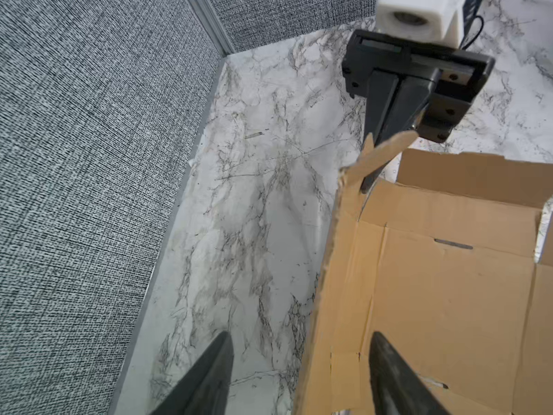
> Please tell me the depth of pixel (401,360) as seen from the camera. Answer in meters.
roughly 0.068 m
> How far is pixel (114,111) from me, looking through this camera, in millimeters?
roughly 439 mm
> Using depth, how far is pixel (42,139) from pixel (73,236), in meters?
roughly 0.133 m
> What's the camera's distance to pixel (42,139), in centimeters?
roughly 35.2 cm
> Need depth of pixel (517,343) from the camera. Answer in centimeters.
roughly 19.7 cm
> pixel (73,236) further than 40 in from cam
no
